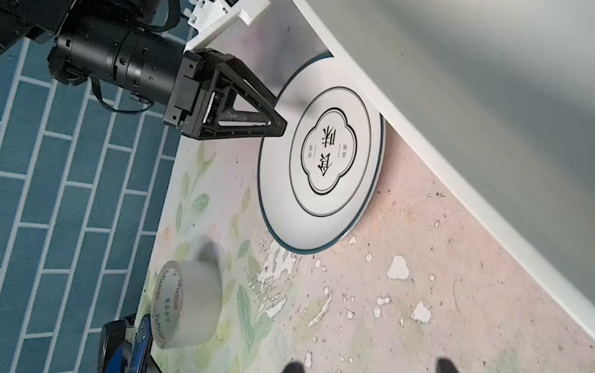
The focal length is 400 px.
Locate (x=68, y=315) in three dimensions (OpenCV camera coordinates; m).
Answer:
(-0.348, 0.183, 0.716)

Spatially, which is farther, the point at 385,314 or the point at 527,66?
the point at 385,314

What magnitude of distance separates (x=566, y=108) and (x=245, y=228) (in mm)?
361

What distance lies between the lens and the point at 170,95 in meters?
0.368

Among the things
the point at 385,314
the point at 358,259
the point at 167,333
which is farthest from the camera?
the point at 167,333

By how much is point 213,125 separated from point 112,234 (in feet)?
1.456

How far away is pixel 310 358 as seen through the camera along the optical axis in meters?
0.375

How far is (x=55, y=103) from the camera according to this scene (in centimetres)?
64.2

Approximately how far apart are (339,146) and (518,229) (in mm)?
228

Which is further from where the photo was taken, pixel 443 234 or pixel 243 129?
pixel 243 129

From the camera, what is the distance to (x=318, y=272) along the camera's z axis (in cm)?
38.3

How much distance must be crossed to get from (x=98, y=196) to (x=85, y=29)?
39.1 centimetres

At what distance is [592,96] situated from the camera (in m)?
0.207

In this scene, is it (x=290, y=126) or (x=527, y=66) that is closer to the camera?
(x=527, y=66)

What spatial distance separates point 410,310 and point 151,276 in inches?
19.76

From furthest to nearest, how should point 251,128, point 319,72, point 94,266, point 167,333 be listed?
point 94,266, point 167,333, point 319,72, point 251,128

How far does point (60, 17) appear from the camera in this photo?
34.0 cm

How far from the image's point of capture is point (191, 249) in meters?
0.594

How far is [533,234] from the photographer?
0.156 meters

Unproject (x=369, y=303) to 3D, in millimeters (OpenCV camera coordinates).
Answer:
(60, 87, 329)

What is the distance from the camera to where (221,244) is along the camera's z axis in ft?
1.745

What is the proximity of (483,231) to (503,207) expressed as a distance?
100 mm

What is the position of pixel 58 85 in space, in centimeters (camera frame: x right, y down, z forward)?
(-33.8, -14.0, 64.0)
